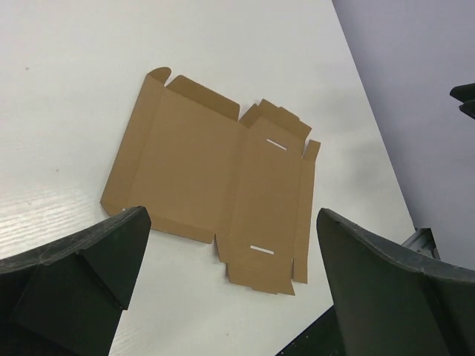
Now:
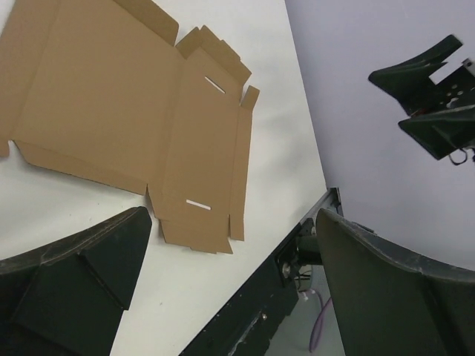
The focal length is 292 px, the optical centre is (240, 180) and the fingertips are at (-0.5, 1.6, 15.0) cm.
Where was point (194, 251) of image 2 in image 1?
[257, 291]
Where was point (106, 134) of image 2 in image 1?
[184, 197]
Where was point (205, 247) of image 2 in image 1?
[266, 288]
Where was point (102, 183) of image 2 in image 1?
[179, 235]
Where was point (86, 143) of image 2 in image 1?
[169, 206]
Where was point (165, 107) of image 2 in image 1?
[230, 171]
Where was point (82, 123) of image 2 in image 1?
[167, 191]
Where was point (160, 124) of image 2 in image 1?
[226, 184]
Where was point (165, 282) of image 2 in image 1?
[230, 317]
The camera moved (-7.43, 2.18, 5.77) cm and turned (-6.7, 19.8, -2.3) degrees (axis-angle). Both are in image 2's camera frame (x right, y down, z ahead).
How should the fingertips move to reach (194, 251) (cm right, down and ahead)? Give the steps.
In image 1: (257, 291)
Lens distortion: small
With the camera's turn undone = (257, 291) rotated by (6.7, -19.8, 2.3) degrees = (151, 255)
Shift in x = 151 − 194 = -43 px
Pixels from centre = 151 − 240 = -89 px
Depth = (focal length × move right − pixels from centre × move ahead) ÷ shift = (292 × (-7.43) − (-89) × 5.77) ÷ (-43) = (-2169.56 − (-513.53)) ÷ (-43) = -1656.03 ÷ (-43) = 38.5 cm
Right of the camera = (x − centre x) × depth ÷ focal length = (194 − 240) × 38.5 ÷ 292 = -6.1 cm
Down from the camera = (y − centre y) × depth ÷ focal length = (251 − 180) × 38.5 ÷ 292 = 9.4 cm
Offset = (right, down, depth) − fingertips = (-6.1, 9.4, 38.5) − (-0.5, 1.6, 15.0) = (-5.6, 7.8, 23.5) cm
Between the fingers? no
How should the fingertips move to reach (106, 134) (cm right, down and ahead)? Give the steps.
In image 1: (184, 197)
Lens distortion: small
With the camera's turn undone = (184, 197) rotated by (6.7, -19.8, 2.3) degrees = (67, 158)
Shift in x = 67 − 106 = -39 px
Pixels from centre = 67 − 240 = -173 px
Depth = (focal length × move right − pixels from centre × move ahead) ÷ shift = (292 × (-7.43) − (-173) × 5.77) ÷ (-39) = (-2169.56 − (-998.21)) ÷ (-39) = -1171.35 ÷ (-39) = 30.0 cm
Right of the camera ≈ -13.9 cm
Down from the camera ≈ -4.8 cm
Offset = (right, down, depth) − fingertips = (-13.9, -4.8, 30.0) − (-0.5, 1.6, 15.0) = (-13.4, -6.4, 15.0) cm
Between the fingers? no
